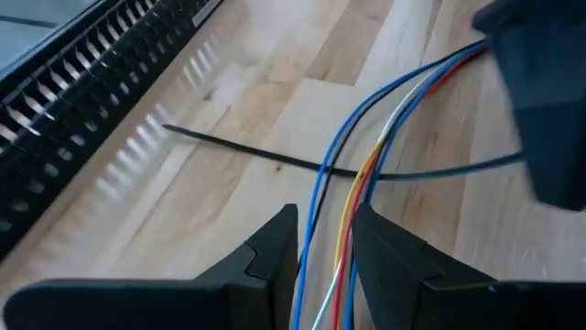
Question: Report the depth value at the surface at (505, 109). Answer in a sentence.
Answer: It's 19.9cm away.

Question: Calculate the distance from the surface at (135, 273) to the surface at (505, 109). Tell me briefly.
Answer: ~25.9cm

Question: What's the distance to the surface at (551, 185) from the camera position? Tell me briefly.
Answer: Around 10.4cm.

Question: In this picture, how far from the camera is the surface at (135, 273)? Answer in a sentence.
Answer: The camera is 17.5cm from the surface at (135, 273).

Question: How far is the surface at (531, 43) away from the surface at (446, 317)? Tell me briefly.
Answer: About 11.1cm, straight-line.

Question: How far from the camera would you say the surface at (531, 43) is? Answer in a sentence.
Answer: I'd estimate 10.8cm.

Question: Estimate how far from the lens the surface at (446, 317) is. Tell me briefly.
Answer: Close to 4.9cm.

